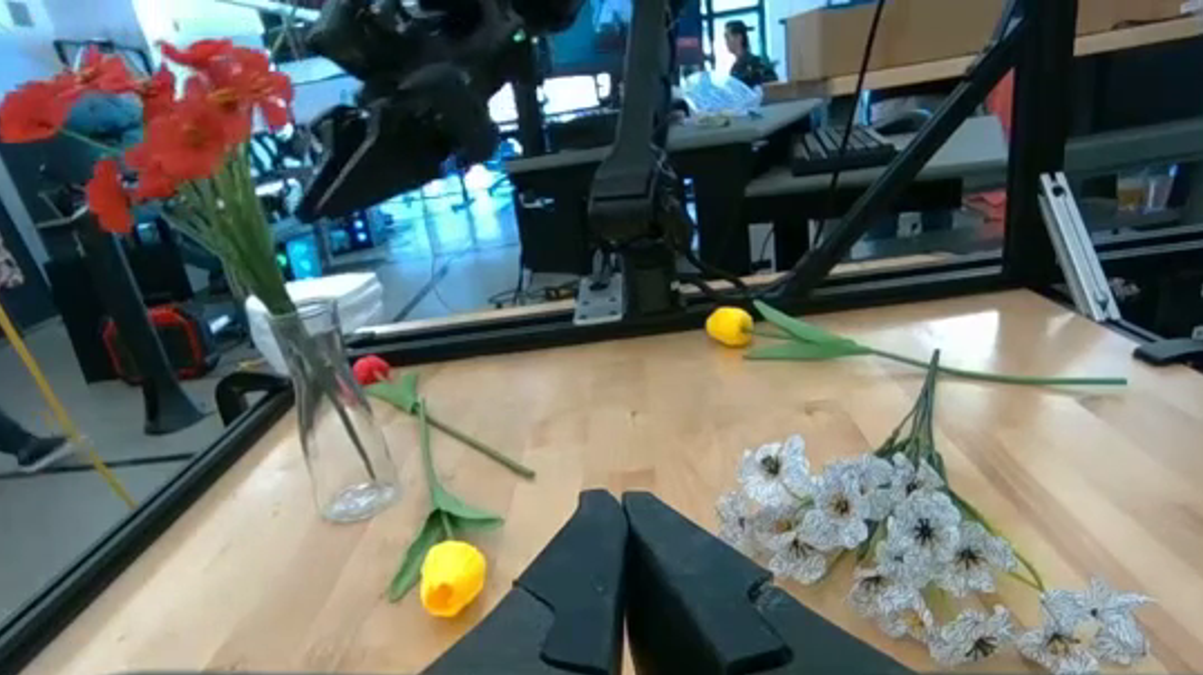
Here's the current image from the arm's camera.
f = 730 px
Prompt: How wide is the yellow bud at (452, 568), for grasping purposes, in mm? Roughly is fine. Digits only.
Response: 32

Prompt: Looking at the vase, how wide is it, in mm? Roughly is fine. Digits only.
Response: 47

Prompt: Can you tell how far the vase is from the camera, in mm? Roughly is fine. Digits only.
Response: 491

